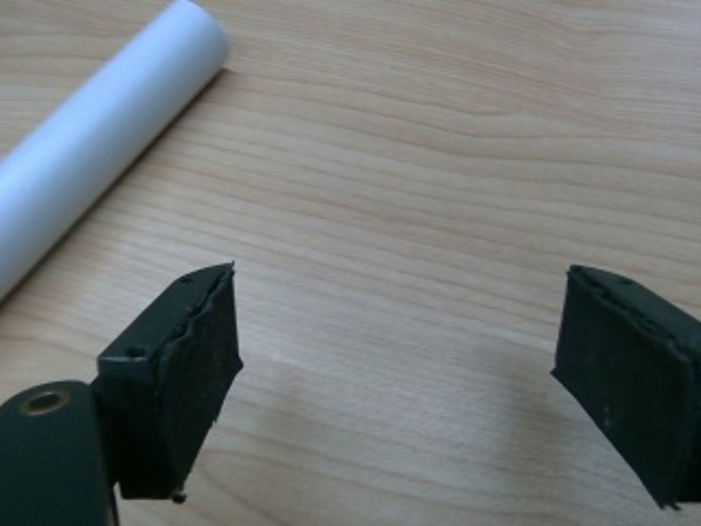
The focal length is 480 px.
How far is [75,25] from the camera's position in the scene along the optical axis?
0.659 ft

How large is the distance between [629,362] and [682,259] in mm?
74

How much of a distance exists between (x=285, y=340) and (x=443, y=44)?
12.5 cm

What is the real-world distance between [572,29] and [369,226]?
0.114 metres

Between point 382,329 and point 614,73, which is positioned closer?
point 382,329

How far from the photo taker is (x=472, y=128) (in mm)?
156

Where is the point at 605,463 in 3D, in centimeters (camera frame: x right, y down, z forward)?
(5.8, 4.6, 10.7)

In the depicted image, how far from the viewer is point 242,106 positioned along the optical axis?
17.0 cm

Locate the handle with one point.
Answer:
(33, 198)

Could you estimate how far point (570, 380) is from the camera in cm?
9.0

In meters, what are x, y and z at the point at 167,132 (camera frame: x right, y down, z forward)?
(-0.064, -0.046, 0.167)

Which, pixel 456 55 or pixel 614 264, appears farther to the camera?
pixel 456 55

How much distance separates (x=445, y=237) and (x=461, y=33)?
0.090 metres

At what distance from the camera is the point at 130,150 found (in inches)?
5.96

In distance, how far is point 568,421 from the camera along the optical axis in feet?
0.366

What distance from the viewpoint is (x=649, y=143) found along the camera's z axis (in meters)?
0.148

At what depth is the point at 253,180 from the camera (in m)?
0.153

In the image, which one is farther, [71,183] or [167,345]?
[71,183]
